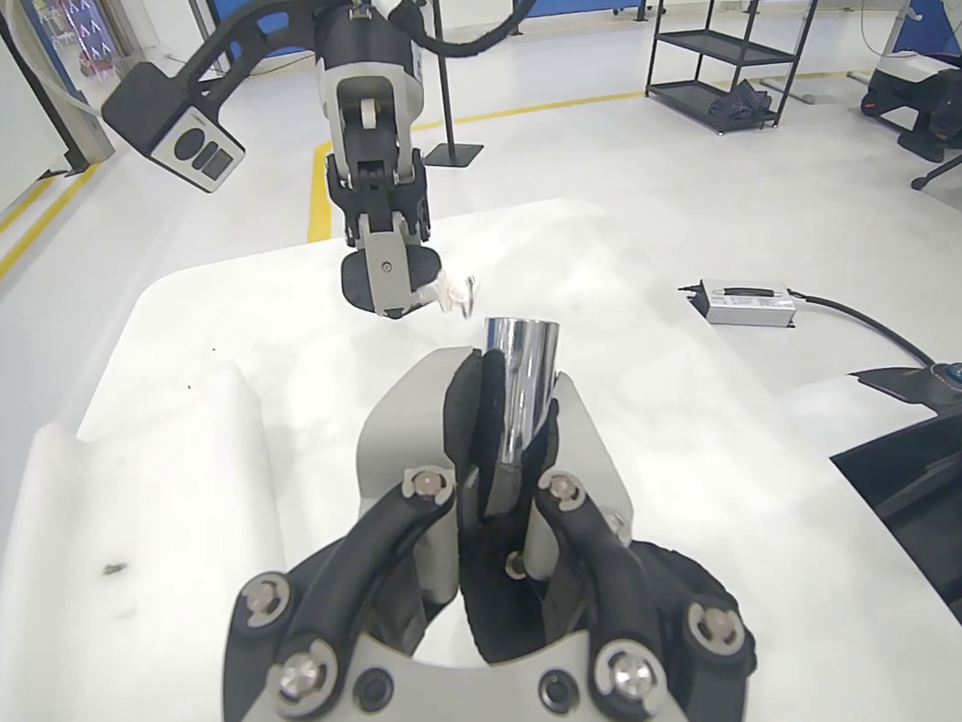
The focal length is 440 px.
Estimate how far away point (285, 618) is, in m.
0.070
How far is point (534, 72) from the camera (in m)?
3.334
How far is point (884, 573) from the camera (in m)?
0.257
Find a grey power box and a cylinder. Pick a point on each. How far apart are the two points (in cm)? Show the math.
Grey power box: pixel (721, 300), depth: about 129.3 cm
Cylinder: pixel (522, 344), depth: about 10.7 cm
Difference in the image plane: about 77.5 cm
Depth difference = 129.3 - 10.7 = 118.6 cm
Distance = sqrt(difference in the image plane^2 + depth difference^2) = sqrt(77.5^2 + 118.6^2) = 141.7 cm
